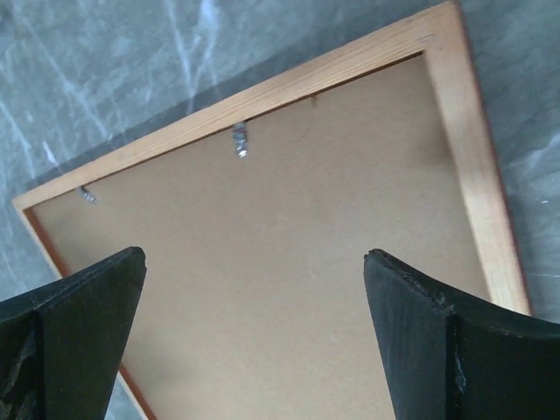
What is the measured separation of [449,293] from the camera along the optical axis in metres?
0.096

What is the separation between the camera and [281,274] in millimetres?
258

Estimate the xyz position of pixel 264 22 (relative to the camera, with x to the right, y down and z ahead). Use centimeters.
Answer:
(-0.8, -9.6, 19.4)

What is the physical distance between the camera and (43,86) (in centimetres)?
30.7

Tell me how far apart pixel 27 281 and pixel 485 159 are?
57.6cm

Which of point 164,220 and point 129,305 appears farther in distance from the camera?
point 164,220

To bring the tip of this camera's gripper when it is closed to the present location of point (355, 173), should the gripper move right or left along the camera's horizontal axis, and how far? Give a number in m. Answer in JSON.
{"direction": "right", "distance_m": 0.051}

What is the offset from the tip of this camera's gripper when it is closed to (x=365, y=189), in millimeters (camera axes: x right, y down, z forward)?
(56, -29, 57)

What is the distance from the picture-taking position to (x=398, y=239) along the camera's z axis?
8.28 inches

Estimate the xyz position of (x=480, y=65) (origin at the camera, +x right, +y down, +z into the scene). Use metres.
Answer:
(0.083, -0.060, 0.158)

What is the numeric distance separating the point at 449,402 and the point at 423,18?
14.2cm

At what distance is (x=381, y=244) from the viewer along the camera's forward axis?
216 millimetres

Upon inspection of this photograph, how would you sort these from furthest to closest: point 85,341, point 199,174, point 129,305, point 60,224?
point 60,224 > point 199,174 > point 129,305 > point 85,341

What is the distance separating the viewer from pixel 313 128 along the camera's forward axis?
0.654ft

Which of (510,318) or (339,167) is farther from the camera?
(339,167)

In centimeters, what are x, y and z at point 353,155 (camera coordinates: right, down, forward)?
(3.8, -2.9, 20.0)

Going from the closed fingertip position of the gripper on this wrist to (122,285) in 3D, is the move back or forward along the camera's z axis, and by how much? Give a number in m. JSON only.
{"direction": "back", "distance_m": 0.024}

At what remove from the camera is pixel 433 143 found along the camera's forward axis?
18.0cm

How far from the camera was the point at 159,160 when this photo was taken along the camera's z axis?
26.4 centimetres

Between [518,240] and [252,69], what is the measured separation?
160 millimetres

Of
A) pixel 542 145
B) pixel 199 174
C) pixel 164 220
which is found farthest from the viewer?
pixel 164 220

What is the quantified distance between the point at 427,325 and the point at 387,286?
0.030 meters

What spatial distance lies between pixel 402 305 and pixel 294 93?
117 mm

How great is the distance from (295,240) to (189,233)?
88 millimetres

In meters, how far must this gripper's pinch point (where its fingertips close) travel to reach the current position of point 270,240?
0.098

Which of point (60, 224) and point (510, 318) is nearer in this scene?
point (510, 318)

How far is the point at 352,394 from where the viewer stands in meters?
0.284
